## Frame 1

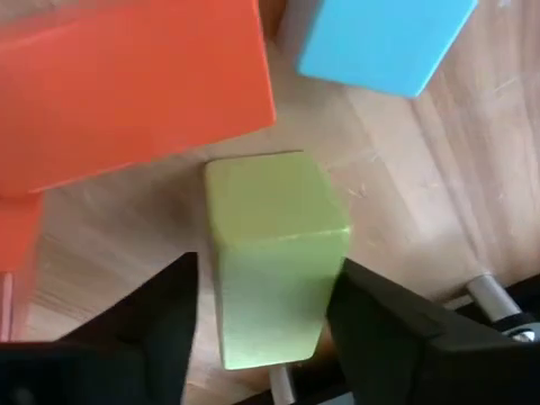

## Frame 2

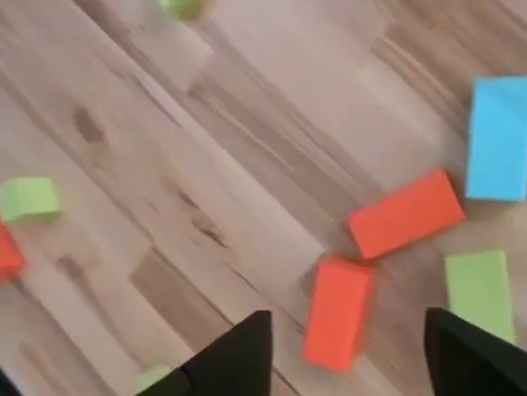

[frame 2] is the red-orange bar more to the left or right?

right

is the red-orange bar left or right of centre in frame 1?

left

